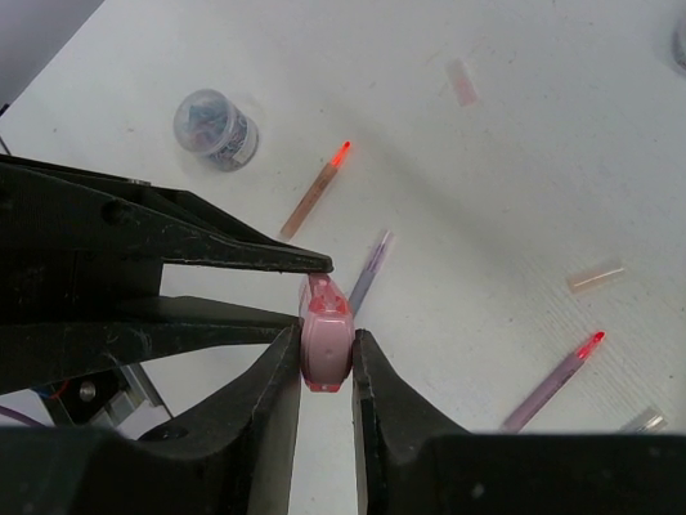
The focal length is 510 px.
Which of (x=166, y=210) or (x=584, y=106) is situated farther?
(x=584, y=106)

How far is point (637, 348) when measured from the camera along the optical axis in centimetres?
36.3

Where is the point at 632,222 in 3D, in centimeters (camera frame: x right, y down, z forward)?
(22.0, -2.7, 37.9)

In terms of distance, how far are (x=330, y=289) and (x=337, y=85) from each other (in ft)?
1.178

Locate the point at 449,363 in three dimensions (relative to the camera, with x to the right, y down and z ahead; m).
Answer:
(0.086, 0.086, 0.403)

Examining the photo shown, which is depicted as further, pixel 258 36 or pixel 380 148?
pixel 258 36

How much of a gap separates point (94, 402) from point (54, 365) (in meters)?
0.391

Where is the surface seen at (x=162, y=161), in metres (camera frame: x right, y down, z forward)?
(-0.185, -0.098, 0.526)

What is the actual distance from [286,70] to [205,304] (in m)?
0.348

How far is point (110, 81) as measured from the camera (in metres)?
0.567

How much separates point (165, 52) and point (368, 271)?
334mm

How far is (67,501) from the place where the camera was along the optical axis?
1.21 inches

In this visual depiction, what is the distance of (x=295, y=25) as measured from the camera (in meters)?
0.502

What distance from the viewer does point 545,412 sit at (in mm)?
374

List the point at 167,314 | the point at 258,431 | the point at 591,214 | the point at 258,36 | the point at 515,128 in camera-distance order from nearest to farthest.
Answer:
the point at 258,431, the point at 167,314, the point at 591,214, the point at 515,128, the point at 258,36

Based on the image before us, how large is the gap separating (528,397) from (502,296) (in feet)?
0.262

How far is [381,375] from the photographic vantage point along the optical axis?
0.104 metres

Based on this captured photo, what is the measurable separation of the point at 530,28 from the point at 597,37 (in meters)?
0.053

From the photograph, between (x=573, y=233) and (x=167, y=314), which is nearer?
(x=167, y=314)

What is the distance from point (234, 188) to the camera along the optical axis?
493 mm

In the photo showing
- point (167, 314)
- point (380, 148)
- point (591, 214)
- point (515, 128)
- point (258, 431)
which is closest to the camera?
point (258, 431)

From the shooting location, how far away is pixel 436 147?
436 mm

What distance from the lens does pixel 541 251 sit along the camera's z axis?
0.395 meters
